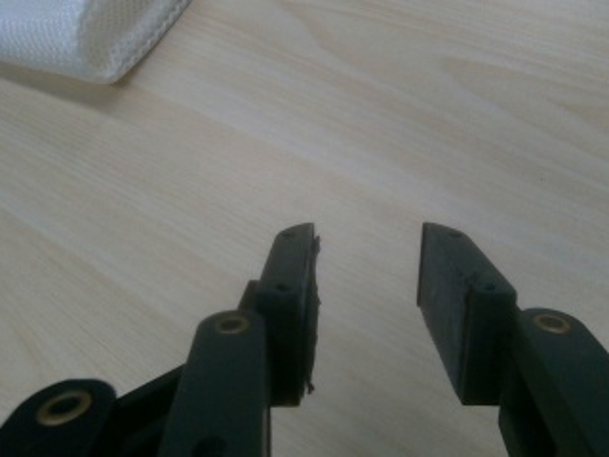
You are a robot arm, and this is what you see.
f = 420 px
Please report the distance between the lens and the spot at pixel (493, 410). I need it in centimetres. No need to be exact.
Answer: The depth is 13 centimeters.
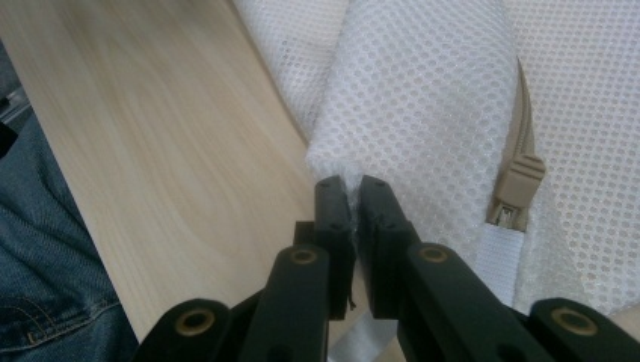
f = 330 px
Please report the distance between the lens and the spot at pixel (349, 86). I need it in centimetres. No need to be exact.
Answer: The depth is 12 centimeters.
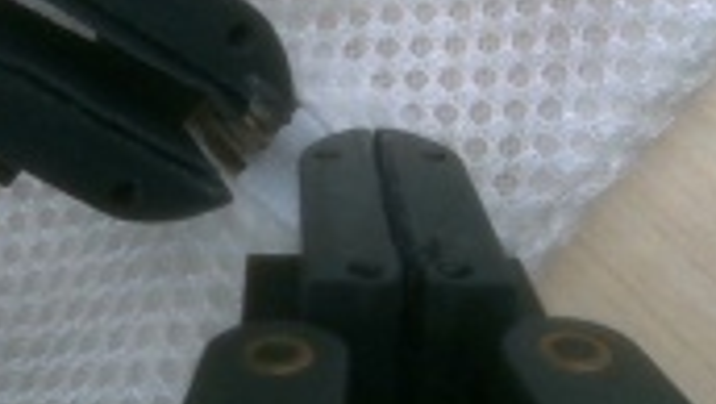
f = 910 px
Please report the distance between the lens and the spot at pixel (64, 256). I need it in centimetres. No need to be exact.
Answer: The depth is 11 centimeters.
